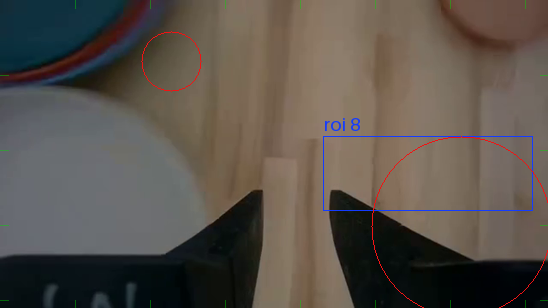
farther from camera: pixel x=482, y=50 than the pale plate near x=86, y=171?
yes
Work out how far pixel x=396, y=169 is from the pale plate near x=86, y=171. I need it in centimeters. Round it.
approximately 36 cm
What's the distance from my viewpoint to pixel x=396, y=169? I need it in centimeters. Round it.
approximately 34 cm
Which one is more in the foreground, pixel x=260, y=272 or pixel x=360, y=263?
pixel x=360, y=263
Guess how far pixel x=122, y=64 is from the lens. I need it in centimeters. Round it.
approximately 32 cm
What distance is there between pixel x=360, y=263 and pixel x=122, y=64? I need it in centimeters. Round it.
approximately 34 cm
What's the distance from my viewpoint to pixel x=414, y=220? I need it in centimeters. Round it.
approximately 34 cm
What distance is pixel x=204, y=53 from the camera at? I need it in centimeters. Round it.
approximately 33 cm
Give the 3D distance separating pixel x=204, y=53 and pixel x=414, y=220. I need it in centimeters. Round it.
approximately 32 cm
